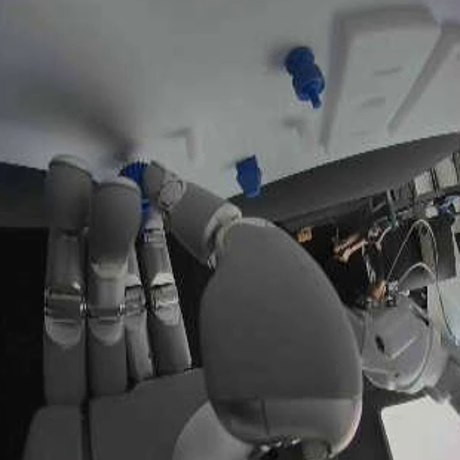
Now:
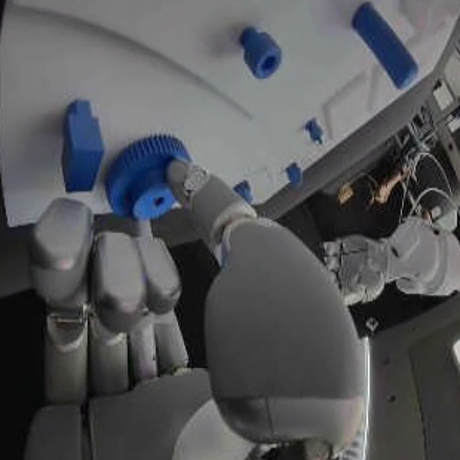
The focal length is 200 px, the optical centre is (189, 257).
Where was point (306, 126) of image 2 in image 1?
[288, 61]
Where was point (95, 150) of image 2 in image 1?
moved
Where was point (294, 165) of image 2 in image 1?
[252, 160]
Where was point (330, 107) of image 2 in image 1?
[353, 32]
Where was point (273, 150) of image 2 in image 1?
[203, 90]
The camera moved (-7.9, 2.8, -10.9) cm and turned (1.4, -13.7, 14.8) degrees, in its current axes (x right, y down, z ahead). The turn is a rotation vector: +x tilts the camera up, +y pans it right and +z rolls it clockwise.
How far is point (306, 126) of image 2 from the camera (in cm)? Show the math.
Same point in image 1: (288, 61)
Lens distortion: too large to triangulate
Estimated depth ≈ 16.6 cm
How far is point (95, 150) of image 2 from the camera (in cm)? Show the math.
Same point in image 1: it moved, so can't triangulate
Estimated depth ≈ 6.3 cm
